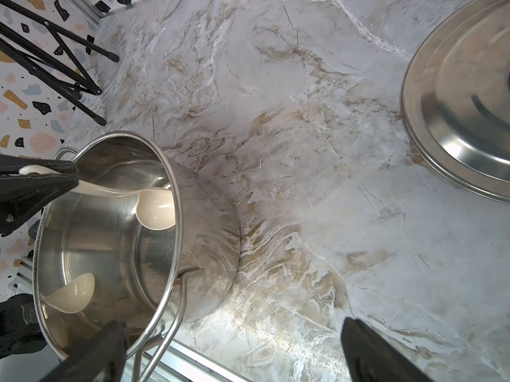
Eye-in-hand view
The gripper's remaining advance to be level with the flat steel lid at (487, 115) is 21.3 centimetres.
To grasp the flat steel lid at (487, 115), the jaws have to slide right.
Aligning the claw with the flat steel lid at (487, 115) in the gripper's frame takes 28.4 centimetres to the right and 5.4 centimetres up.
